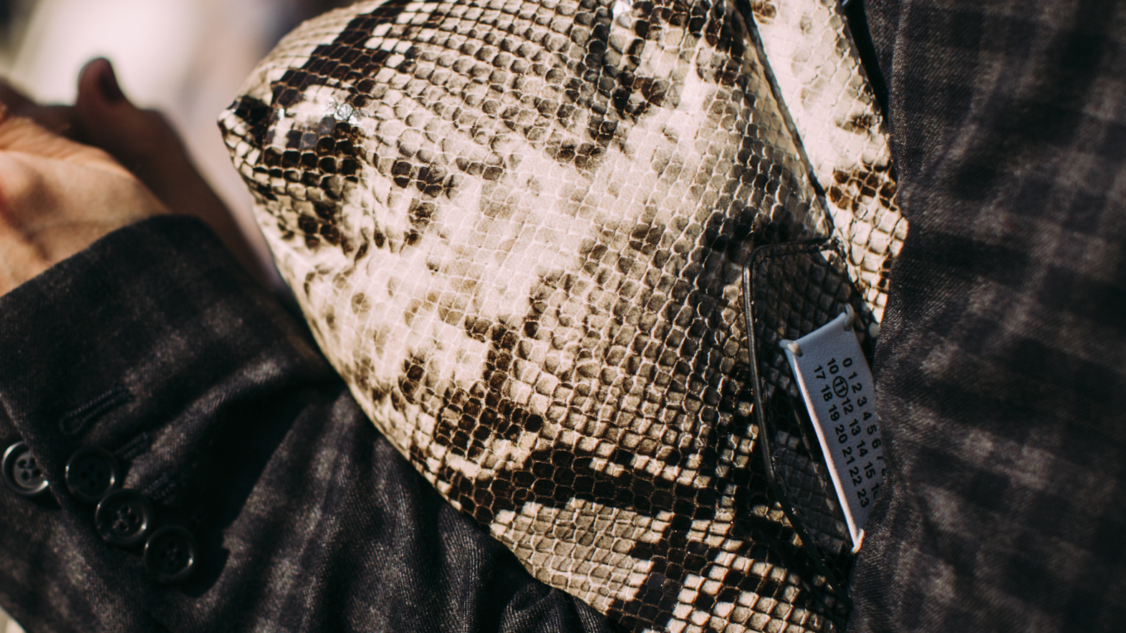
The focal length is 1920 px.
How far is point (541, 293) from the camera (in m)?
0.54
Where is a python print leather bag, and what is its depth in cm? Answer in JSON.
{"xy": [609, 261], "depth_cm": 53.6}
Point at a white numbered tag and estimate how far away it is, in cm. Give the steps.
Location: (841, 414)
Endpoints: (822, 324), (859, 548)
Size in the image = sqrt((859 - 822)**2 + (548 - 324)**2) = 227 px
Real size ~ 6.5 cm
Distance from the camera = focal length * real size / size in the image = 1920 * 6.5 / 227 = 55.0 cm
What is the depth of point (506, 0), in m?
0.56
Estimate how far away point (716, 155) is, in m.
0.54
